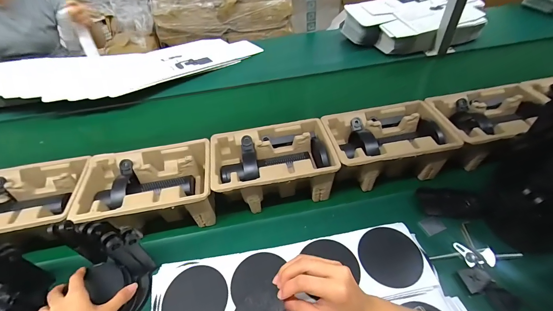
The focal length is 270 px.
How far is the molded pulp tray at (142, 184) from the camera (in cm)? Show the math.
Endpoints: (67, 215), (214, 202)
Actual span ≈ 27.5 cm
Apparent span = √((214 - 67)² + (215 - 202)²) = 148 px
Depth = focal length × actual span / apparent span = 270 × 27.5 / 148 = 50.2 cm
